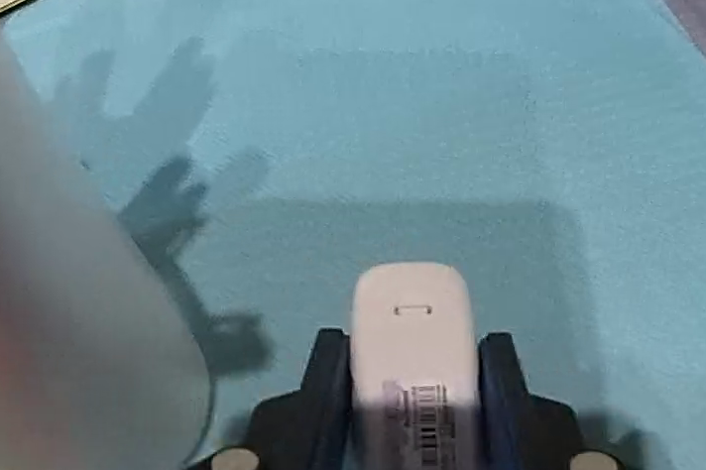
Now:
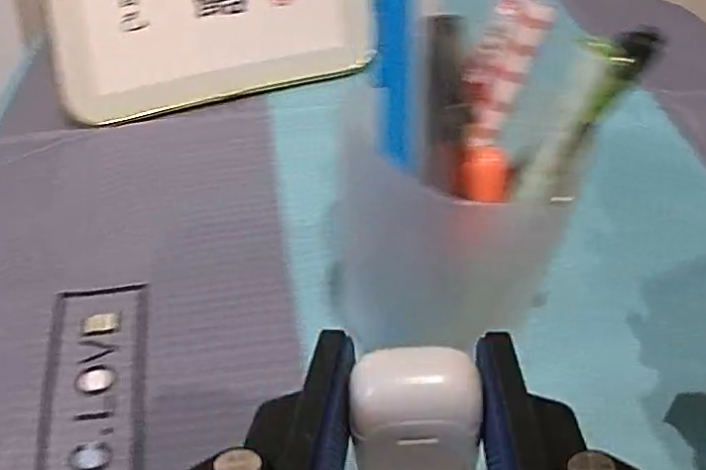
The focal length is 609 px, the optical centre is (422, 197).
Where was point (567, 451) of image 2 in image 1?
on the gripper
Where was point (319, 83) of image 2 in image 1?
out of view
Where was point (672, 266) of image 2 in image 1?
[579, 261]
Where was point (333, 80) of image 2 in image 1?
out of view
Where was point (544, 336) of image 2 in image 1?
hidden
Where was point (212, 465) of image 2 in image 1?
on the gripper
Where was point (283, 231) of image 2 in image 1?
out of view
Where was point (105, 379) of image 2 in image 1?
out of view
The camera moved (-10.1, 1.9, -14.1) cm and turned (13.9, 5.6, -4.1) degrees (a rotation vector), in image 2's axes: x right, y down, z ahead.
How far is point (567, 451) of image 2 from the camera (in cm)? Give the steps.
Same point in image 1: it moves with the camera, so can't triangulate
Estimated depth ≈ 8.5 cm
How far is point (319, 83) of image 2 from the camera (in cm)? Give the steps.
Same point in image 1: out of view, so can't triangulate
Estimated depth ≈ 36.0 cm
